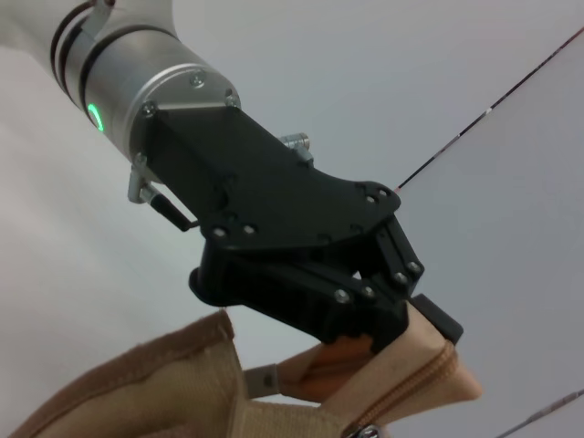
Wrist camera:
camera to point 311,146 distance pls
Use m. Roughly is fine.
0.76 metres or so.
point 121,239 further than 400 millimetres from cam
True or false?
True.
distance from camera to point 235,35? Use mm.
Maybe 675 millimetres.
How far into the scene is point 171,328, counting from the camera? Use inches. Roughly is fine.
Estimated at 19 inches.
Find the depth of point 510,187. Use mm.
It's 626 millimetres away.
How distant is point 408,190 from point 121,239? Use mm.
About 423 millimetres.
